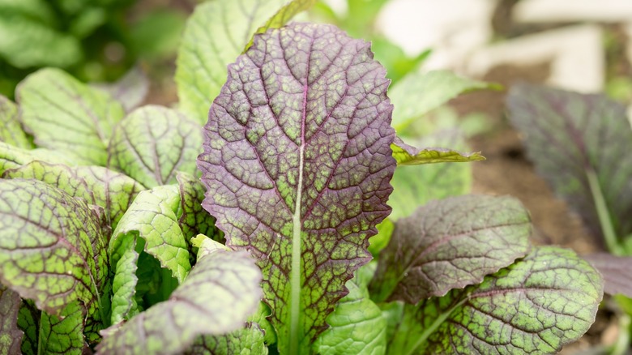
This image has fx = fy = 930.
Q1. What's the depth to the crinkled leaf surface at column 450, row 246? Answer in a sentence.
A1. The depth at the crinkled leaf surface at column 450, row 246 is 58.0 cm.

